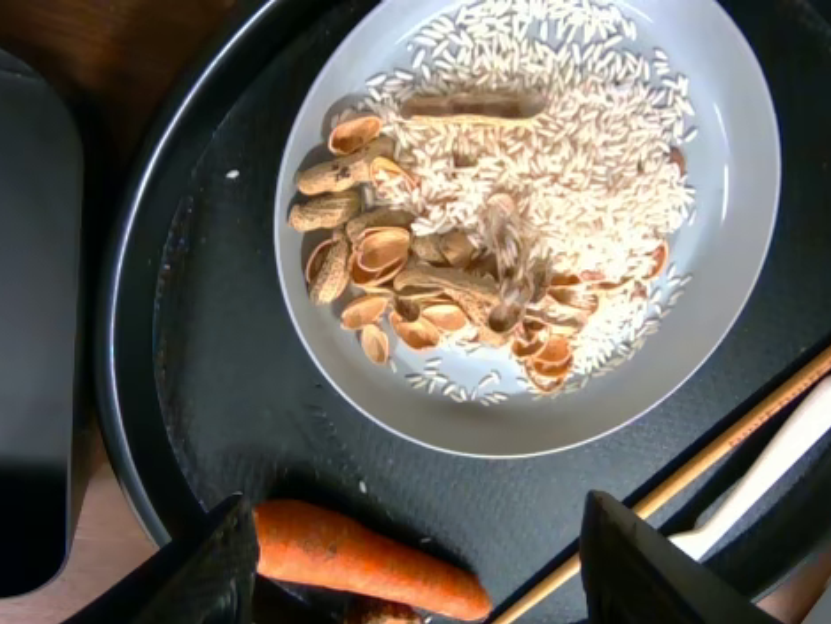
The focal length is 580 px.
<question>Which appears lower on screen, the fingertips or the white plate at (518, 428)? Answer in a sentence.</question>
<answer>The fingertips are lower in the image.</answer>
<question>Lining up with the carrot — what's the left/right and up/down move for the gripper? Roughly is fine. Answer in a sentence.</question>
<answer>The move is 4 cm to the left and 11 cm down.</answer>
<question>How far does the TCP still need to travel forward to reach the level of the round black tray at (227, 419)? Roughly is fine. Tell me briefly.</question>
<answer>Approximately 12 cm.</answer>
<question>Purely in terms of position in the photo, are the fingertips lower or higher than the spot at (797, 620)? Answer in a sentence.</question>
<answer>In the photo, the fingertips appear higher than the spot at (797, 620).</answer>
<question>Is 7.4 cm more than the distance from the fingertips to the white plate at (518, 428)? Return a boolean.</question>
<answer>false</answer>
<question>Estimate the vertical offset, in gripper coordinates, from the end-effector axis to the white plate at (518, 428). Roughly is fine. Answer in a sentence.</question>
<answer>The gripper's vertical error to the white plate at (518, 428), expressed in its own frame, is 8 cm down.</answer>
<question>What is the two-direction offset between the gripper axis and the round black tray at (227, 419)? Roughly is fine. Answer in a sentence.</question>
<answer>Aligning the claw with the round black tray at (227, 419) in the gripper frame takes 8 cm to the left and 7 cm down.</answer>
